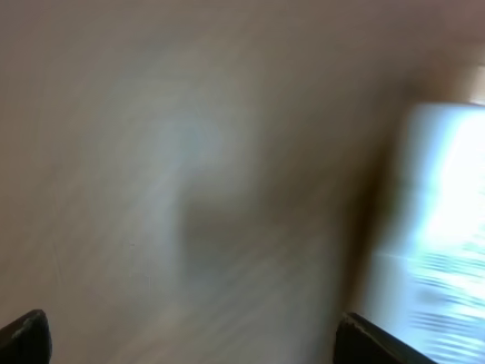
Distance from the fingertips to the blurred white packet: 5.5 in.
